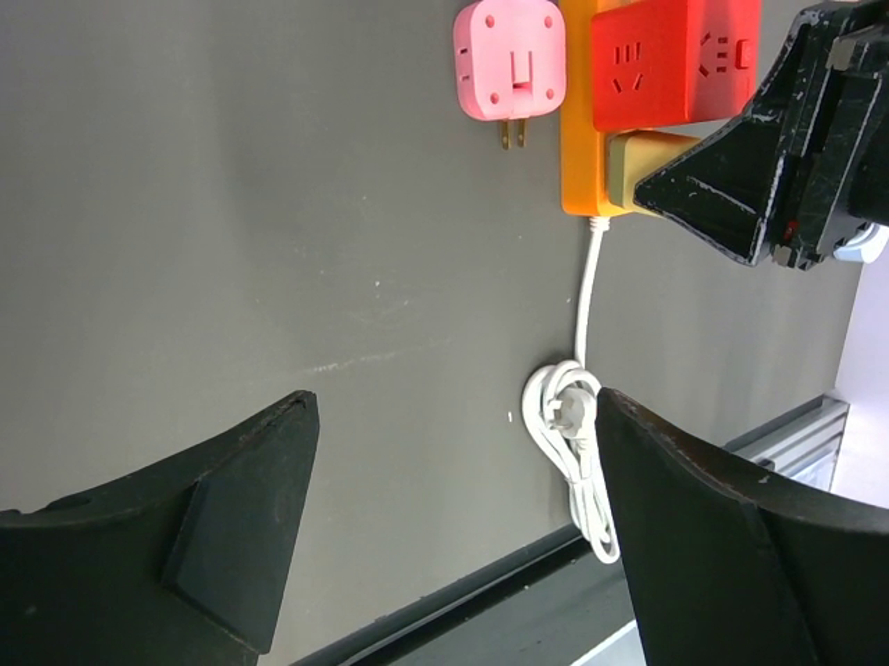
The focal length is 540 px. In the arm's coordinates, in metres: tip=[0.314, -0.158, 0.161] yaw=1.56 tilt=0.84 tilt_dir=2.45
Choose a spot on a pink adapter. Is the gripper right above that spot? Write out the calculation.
Pink adapter: at (507, 40)
Spot straight below the gripper: (286, 312)
Error right in the picture: about 0.118 m
Error up in the picture: about 0.132 m
Picture right, in the arm's axes = (cos(yaw), sin(yaw)) = (cos(1.56), sin(1.56)) = (0.011, 1.000)
Picture up, in the arm's axes = (-sin(yaw), cos(yaw)) = (-1.000, 0.011)
Move = error right * picture right + error up * picture up = 0.118 * (0.011, 1.000) + 0.132 * (-1.000, 0.011) = (-0.131, 0.119) m
Target = tip + move = (0.314, -0.158) + (-0.131, 0.119) = (0.183, -0.039) m
Length of the move = sqrt((-0.131)^2 + 0.119^2) = 0.177 m
Lined up (within 0.02 m)? 0.177 >= 0.02, so no
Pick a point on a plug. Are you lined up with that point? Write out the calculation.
Plug: at (674, 61)
Spot straight below the gripper: (286, 312)
Error right in the picture: about 0.162 m
Error up in the picture: about 0.115 m
Picture right, in the arm's axes = (cos(yaw), sin(yaw)) = (cos(1.56), sin(1.56)) = (0.011, 1.000)
Picture up, in the arm's axes = (-sin(yaw), cos(yaw)) = (-1.000, 0.011)
Move = error right * picture right + error up * picture up = 0.162 * (0.011, 1.000) + 0.115 * (-1.000, 0.011) = (-0.113, 0.163) m
Target = tip + move = (0.314, -0.158) + (-0.113, 0.163) = (0.201, 0.005) m
Length of the move = sqrt((-0.113)^2 + 0.163^2) = 0.198 m
Lined up (within 0.02 m)? 0.198 >= 0.02, so no
